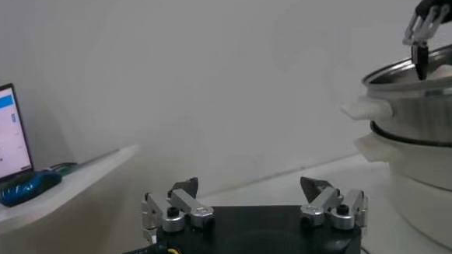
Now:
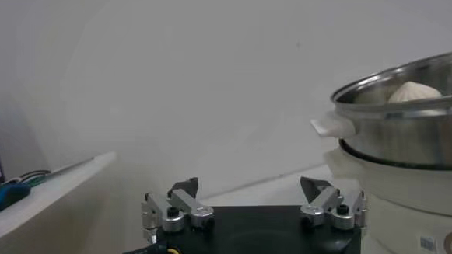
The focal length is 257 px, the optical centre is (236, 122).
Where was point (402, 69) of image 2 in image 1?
[437, 53]
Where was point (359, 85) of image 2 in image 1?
[392, 69]
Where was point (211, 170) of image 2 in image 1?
[233, 162]
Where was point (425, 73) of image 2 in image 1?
out of view
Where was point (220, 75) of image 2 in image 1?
[242, 66]
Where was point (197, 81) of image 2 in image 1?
[219, 73]
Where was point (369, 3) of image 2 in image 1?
out of view
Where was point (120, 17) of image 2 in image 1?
[142, 11]
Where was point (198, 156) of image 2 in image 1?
[220, 148]
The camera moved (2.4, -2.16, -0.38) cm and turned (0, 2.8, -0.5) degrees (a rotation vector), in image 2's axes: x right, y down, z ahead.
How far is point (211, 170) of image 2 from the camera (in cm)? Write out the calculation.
Same point in image 1: (233, 162)
Lens distortion: small
Corrected for the turn = (233, 162) rotated by (0, -2.8, 0.5) degrees = (220, 162)
Parallax in x = 220 - 211 = 9 px, too small to triangulate
Depth ~ 69.9 cm
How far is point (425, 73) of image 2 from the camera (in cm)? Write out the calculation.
Same point in image 1: out of view, so can't triangulate
Depth ~ 44.1 cm
